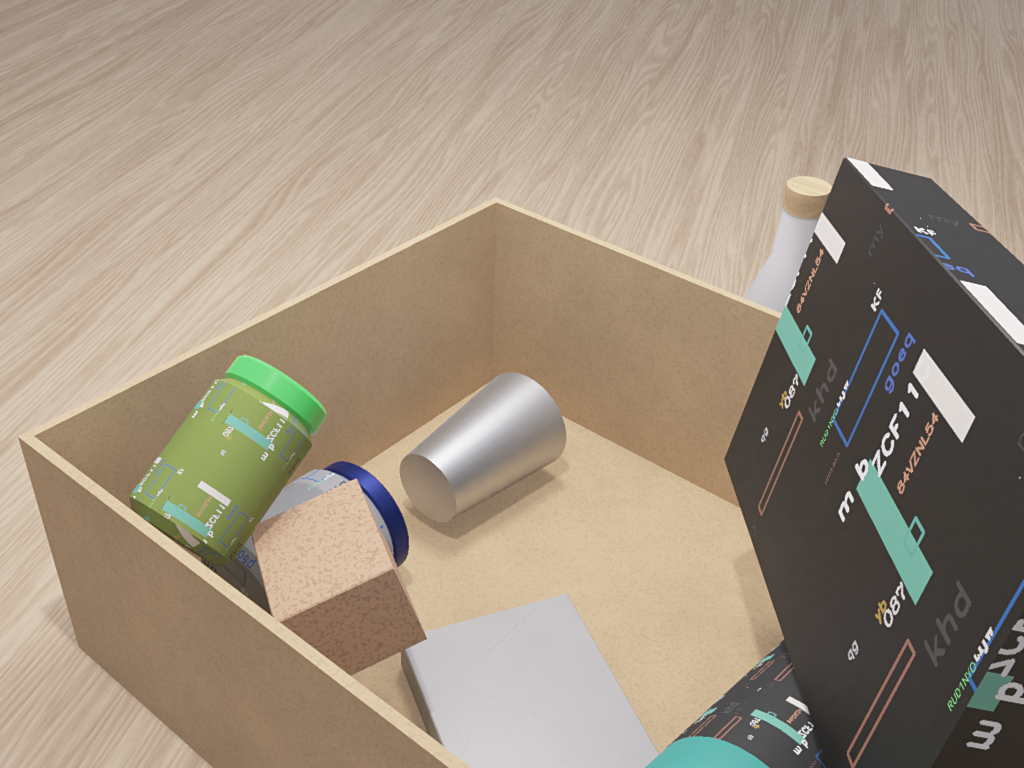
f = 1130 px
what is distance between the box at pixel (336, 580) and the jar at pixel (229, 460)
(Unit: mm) about 84 millimeters
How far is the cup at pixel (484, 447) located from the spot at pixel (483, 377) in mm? about 170 millimeters
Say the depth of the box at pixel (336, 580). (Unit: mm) about 573 millimeters
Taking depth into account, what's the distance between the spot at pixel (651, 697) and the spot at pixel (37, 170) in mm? about 952 millimeters
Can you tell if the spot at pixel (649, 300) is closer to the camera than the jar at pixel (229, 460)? no
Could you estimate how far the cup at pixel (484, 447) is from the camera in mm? about 785 millimeters
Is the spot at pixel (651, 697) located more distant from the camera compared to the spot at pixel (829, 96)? no
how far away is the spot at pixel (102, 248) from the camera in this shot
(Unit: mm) about 1131 millimeters
